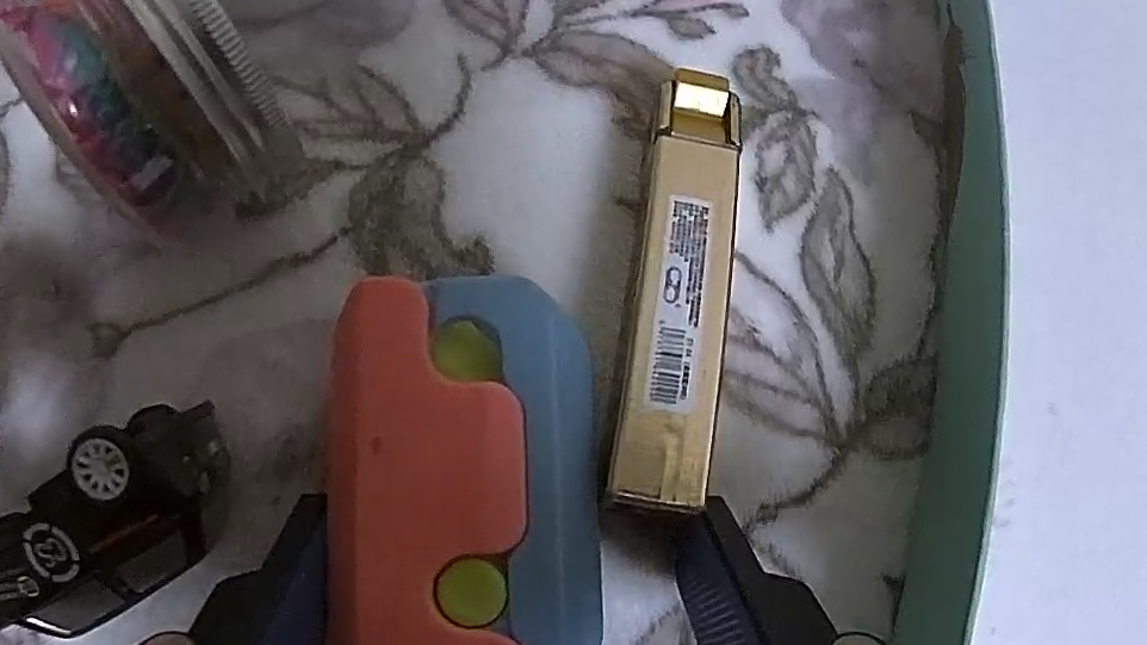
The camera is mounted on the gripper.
the gold box grasp width:
1.7cm
straight-line distance the black toy car at pixel (98, 527) to the orange-and-blue block at pixel (456, 503):
5.8cm
farther from lens, the black toy car or the teal tray:
The teal tray
Euclidean the teal tray at pixel (965, 149)–the gold box at pixel (676, 301):
7.6cm
